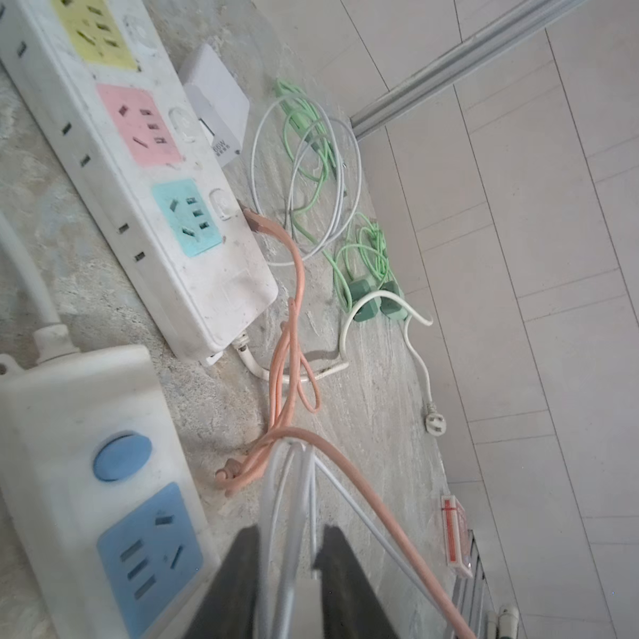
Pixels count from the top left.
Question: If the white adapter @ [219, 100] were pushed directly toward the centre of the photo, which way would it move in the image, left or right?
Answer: Right.

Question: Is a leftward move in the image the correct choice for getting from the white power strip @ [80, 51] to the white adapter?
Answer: No.

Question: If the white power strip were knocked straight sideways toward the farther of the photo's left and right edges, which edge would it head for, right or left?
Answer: Right.

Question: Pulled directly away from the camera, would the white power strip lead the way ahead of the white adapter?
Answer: No.

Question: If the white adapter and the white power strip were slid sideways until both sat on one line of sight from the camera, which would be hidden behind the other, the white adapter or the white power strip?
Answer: The white adapter.

